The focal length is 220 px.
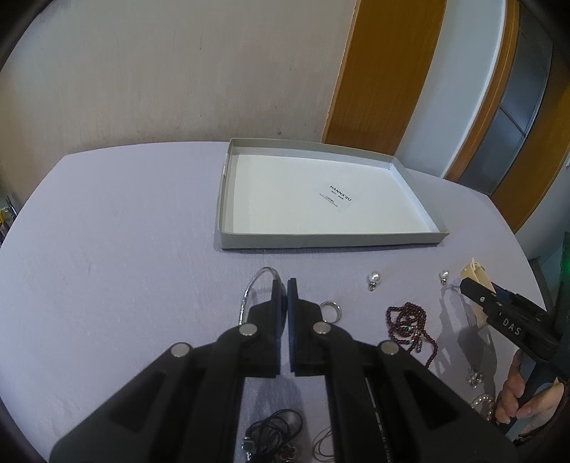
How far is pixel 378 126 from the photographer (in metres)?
0.36

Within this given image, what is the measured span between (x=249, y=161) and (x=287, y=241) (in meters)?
0.17

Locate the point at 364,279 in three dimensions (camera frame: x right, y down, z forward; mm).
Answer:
(83, 48, 213)

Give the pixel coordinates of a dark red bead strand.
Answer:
(408, 326)

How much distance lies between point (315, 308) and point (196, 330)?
0.11 metres

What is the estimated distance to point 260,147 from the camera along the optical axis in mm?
323

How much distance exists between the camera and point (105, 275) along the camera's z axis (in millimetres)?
164

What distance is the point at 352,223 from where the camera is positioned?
261 mm

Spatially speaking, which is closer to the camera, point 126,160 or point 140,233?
point 140,233

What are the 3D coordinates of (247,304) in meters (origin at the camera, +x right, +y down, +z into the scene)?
(-0.032, 0.061, 0.179)

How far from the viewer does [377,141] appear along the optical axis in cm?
38.2

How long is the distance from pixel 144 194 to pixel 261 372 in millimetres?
270

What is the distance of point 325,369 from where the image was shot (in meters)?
0.06

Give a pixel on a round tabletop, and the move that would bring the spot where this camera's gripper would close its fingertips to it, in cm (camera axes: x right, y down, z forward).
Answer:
(118,249), offset (-18.0, -1.7, 5.5)

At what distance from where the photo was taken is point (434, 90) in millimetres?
289

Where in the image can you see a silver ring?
(332, 309)

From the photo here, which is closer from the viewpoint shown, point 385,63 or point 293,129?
point 385,63

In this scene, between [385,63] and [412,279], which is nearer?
[412,279]

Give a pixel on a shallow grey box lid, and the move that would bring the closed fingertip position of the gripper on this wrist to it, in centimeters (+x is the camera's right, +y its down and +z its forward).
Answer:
(321, 242), offset (3.6, -2.6, 8.6)

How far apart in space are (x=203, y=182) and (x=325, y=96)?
255 mm

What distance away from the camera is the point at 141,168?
0.28 metres
